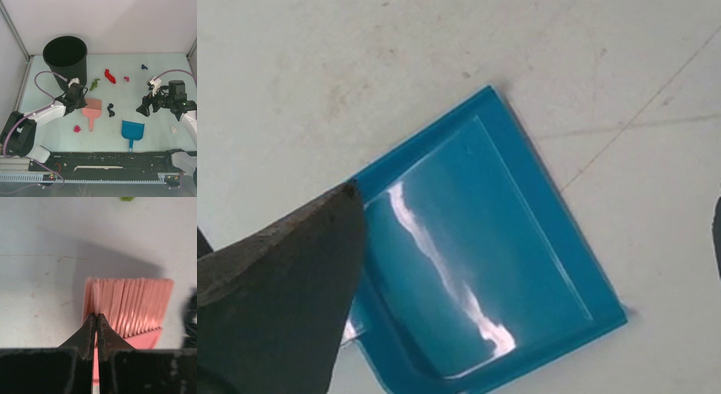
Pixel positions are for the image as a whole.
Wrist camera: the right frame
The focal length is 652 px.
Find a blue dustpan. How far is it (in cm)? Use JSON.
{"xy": [480, 266], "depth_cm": 31.3}
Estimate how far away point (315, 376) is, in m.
0.117
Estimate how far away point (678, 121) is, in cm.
30.1
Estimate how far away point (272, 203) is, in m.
0.344
